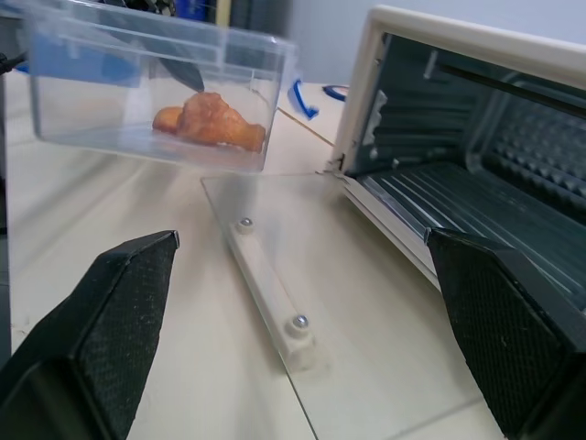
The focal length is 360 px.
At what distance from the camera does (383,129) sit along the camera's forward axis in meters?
0.375

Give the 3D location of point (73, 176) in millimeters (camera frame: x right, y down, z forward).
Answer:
(-211, -42, 352)

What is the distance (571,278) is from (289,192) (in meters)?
0.264

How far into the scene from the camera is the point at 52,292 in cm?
23.4

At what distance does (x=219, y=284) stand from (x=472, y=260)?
210 mm

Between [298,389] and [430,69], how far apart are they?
1.042 ft

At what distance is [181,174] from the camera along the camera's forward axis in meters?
0.391

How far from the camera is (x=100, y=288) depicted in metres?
0.065

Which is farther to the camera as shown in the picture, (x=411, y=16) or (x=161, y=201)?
(x=161, y=201)

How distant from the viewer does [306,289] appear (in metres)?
0.274

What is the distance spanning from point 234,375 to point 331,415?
58 mm

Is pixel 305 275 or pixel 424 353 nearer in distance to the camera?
pixel 424 353

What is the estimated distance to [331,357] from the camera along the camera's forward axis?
0.739 feet

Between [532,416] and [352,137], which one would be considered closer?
[532,416]

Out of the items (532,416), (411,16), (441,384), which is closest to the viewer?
(532,416)

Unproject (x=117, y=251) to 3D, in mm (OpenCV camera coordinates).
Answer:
(-36, 7, 76)

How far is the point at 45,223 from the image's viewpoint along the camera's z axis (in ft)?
0.949

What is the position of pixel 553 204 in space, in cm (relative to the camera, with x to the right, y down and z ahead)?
(27.9, -1.5, 38.0)

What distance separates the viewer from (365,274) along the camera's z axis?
29.9 cm

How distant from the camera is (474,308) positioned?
0.252 ft

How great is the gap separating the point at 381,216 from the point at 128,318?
0.284 meters

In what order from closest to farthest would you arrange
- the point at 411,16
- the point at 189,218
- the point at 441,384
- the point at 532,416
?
the point at 532,416
the point at 441,384
the point at 411,16
the point at 189,218

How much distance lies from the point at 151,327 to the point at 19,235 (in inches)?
10.20
